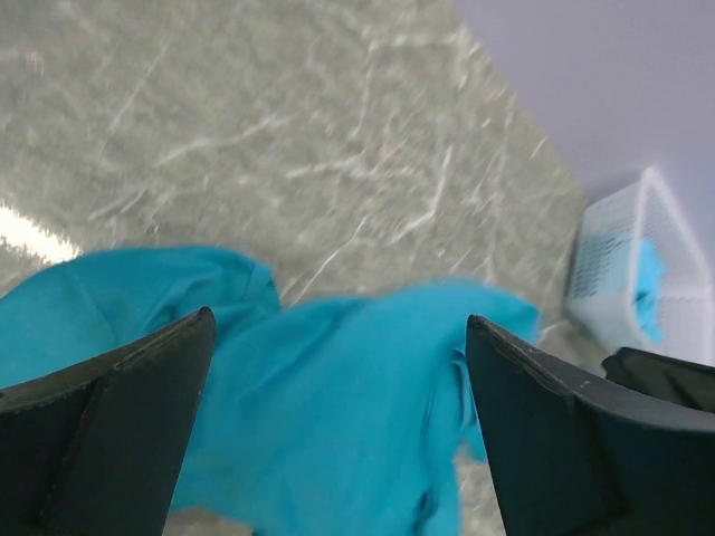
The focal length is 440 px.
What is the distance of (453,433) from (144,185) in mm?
328

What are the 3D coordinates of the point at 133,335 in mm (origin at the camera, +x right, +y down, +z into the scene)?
(-134, 39, 262)

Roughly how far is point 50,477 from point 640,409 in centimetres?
9.8

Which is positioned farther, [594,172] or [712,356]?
[712,356]

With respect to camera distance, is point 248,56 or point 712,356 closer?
point 248,56

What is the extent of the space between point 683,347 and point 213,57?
0.861m

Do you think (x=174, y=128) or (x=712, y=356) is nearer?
(x=174, y=128)

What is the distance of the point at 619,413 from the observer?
0.068 metres

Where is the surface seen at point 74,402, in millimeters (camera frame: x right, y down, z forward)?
(-50, 23, 77)

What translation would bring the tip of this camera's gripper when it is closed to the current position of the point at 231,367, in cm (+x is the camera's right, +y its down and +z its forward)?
(-7.8, 4.8, 14.5)

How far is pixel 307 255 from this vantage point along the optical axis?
36.7 centimetres

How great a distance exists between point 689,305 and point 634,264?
0.346m

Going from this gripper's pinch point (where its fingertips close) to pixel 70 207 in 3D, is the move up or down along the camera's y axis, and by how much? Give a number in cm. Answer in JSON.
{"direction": "up", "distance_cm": 5.6}

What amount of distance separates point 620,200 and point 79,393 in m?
0.722

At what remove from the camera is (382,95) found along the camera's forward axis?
440 mm

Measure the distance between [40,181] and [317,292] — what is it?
0.205 meters

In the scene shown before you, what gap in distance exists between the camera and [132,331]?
26.2cm

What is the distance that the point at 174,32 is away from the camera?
312mm

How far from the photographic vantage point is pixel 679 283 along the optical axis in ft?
2.603

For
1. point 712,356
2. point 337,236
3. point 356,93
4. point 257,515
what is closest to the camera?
point 257,515

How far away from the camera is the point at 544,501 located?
3.41 inches

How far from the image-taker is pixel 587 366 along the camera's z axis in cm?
67.0

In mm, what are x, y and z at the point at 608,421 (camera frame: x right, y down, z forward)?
(38, 23, 65)

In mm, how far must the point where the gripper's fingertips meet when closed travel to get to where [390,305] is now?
247

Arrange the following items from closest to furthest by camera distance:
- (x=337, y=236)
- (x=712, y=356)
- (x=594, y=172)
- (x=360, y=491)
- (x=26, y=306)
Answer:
(x=26, y=306) → (x=360, y=491) → (x=337, y=236) → (x=594, y=172) → (x=712, y=356)

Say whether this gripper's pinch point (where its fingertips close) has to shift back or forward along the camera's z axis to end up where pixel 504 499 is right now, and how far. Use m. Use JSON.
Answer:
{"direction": "back", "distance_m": 0.039}

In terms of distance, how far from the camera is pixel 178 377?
0.394 ft
